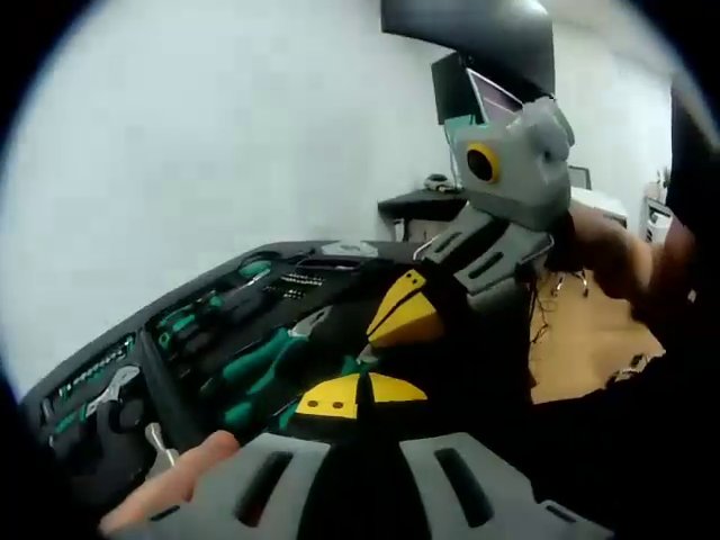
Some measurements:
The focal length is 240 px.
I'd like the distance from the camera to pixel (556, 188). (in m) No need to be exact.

0.09 meters.

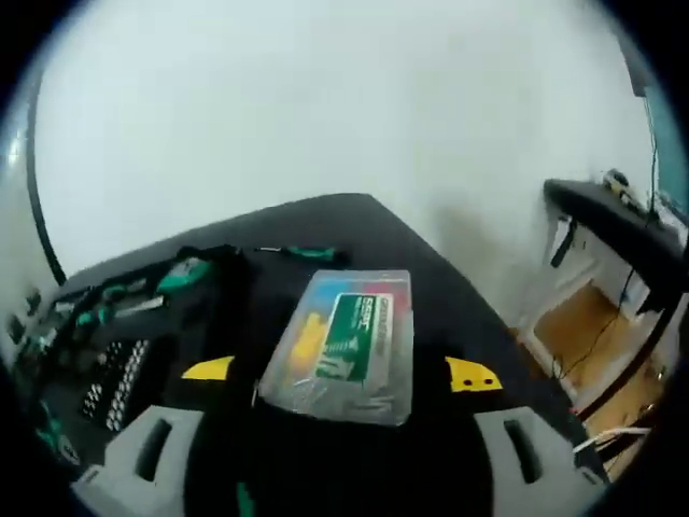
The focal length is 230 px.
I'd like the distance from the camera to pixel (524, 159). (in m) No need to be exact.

0.46 meters.

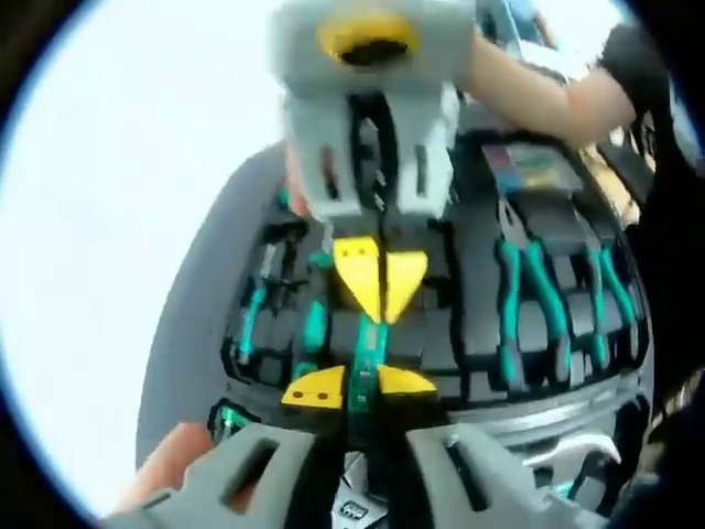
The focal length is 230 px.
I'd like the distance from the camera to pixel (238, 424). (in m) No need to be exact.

0.13 meters.

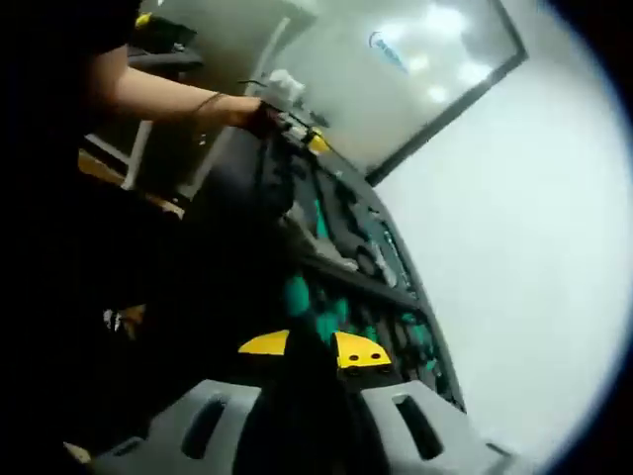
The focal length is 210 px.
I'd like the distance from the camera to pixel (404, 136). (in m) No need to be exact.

0.89 meters.

